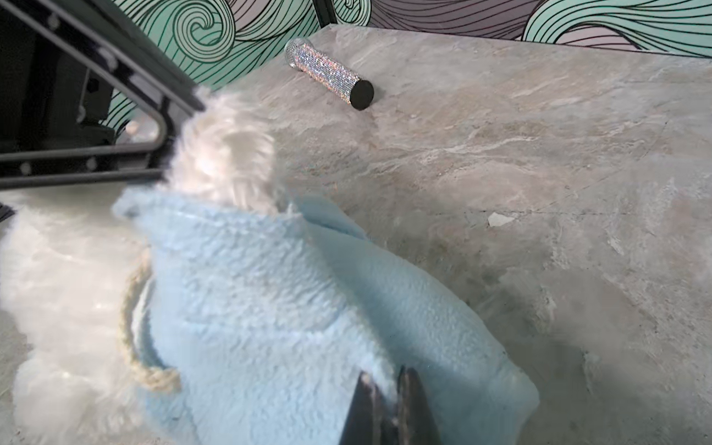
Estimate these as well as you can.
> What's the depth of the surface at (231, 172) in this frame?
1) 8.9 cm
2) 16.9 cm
1
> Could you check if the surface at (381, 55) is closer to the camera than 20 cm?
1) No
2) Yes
1
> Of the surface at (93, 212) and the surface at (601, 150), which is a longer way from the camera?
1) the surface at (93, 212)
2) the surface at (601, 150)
2
